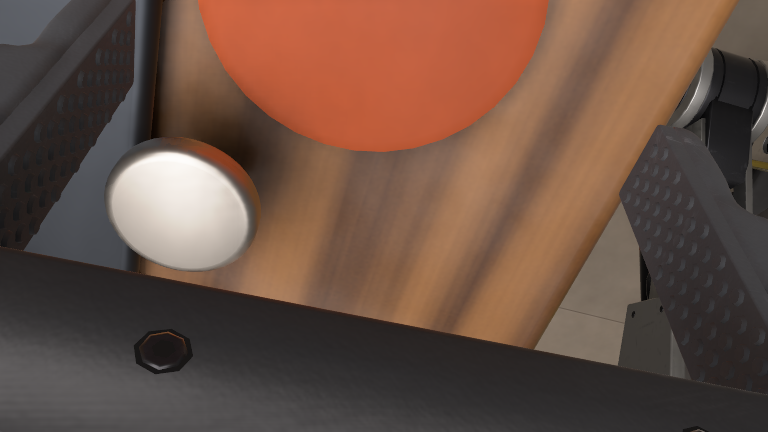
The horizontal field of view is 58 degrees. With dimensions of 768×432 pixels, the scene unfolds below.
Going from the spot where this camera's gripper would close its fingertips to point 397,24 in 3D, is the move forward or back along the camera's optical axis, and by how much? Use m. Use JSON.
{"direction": "forward", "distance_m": 0.070}

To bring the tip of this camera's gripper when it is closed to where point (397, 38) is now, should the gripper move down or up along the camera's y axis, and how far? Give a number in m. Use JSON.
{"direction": "up", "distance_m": 0.032}

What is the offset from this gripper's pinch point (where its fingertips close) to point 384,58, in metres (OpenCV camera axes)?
(-0.003, -0.027, 0.076)

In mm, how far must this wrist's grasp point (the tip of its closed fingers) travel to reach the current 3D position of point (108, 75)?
58

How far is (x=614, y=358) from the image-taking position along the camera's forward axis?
1627 mm

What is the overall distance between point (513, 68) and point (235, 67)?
3.60 inches

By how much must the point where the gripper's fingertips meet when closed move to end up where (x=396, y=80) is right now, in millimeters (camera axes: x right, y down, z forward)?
(1, -21, 81)

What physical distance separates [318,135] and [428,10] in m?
0.059

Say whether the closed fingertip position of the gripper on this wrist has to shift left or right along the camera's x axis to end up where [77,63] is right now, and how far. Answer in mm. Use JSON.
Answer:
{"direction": "left", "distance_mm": 53}

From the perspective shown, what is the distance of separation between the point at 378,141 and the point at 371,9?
47 millimetres

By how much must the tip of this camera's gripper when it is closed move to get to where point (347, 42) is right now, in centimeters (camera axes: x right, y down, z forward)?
(-1.5, -3.1, 7.4)

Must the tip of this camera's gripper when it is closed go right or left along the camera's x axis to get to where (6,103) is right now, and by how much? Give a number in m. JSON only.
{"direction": "left", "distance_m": 0.057}

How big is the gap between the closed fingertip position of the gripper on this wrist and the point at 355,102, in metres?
0.088

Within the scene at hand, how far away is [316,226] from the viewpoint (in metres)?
0.281

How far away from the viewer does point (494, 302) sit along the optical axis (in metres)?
0.301

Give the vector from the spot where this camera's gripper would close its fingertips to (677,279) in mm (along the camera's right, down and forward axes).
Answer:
(52, 36, -19)

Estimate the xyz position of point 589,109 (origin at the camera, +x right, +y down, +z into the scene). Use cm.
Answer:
(7.2, -3.7, 24.5)

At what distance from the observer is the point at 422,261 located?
0.950 ft

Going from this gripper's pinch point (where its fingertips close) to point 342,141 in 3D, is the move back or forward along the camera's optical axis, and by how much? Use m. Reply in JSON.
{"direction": "forward", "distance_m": 0.096}

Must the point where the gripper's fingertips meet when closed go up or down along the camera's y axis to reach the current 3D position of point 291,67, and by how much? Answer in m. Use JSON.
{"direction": "up", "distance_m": 0.025}
